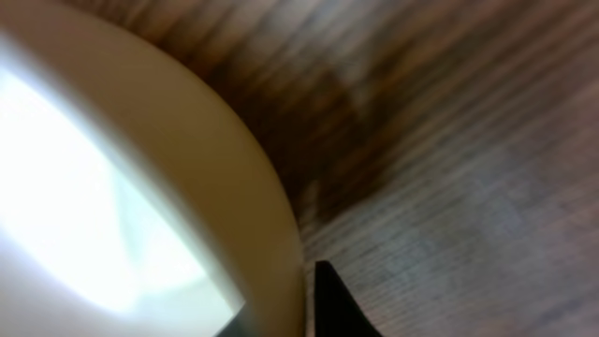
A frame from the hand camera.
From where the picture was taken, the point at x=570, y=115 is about 3.2 inches away.
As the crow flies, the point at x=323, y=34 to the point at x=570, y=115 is 2.8 inches.
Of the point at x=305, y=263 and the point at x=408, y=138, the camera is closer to the point at x=408, y=138.
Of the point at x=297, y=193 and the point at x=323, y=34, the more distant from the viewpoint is the point at x=297, y=193.
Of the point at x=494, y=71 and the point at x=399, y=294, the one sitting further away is the point at x=399, y=294.
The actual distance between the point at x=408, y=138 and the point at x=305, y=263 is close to 2.4 inches.
